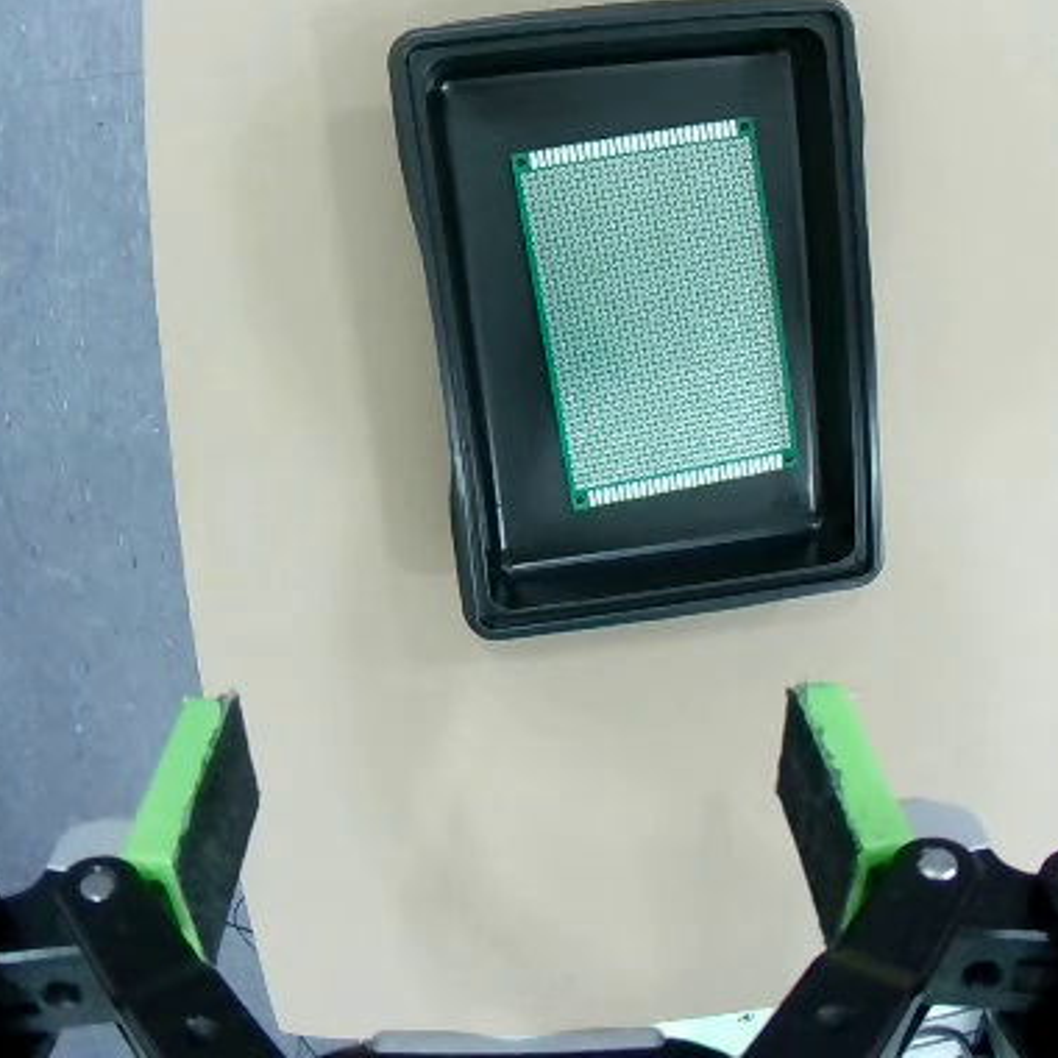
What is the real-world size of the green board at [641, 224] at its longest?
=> 11.8 cm, roughly.
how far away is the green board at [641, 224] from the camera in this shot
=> Depth: 31.9 cm.
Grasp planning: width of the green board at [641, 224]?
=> Around 7.9 cm, I'd say.
